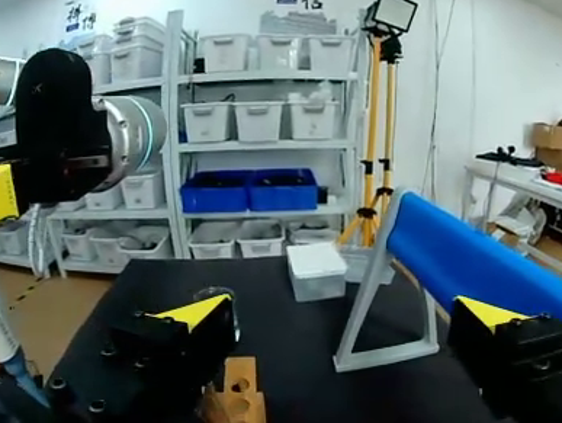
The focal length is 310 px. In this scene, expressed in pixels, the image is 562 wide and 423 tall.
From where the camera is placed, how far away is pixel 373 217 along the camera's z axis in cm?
177.7

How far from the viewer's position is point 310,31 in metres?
2.054

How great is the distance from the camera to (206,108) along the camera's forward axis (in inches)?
65.59

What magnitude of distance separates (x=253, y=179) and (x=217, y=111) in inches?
25.53

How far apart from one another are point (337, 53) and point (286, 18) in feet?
2.360

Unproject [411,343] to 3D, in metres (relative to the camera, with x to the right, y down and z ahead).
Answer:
(0.193, 0.211, 0.414)

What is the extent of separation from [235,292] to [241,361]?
302 millimetres

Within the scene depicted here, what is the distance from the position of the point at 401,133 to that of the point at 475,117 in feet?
2.655

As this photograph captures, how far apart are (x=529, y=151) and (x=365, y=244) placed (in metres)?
2.303

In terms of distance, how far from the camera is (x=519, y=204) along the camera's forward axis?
7.999 feet

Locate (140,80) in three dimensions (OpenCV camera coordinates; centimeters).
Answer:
(-92.1, -77.9, 165.4)

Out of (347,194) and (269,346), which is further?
(347,194)

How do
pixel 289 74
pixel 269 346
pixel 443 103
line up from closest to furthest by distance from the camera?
pixel 269 346 → pixel 289 74 → pixel 443 103

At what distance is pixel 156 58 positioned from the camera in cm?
180.3

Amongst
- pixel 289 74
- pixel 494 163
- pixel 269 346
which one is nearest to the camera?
pixel 269 346

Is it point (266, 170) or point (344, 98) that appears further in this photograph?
point (266, 170)

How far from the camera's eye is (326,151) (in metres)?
2.339

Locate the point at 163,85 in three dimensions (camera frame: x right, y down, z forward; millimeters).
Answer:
(-754, -744, 1674)

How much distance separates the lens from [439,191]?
2503 millimetres

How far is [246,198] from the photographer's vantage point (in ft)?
6.068

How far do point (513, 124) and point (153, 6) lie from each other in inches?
139.74

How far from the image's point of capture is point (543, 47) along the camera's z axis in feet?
6.712
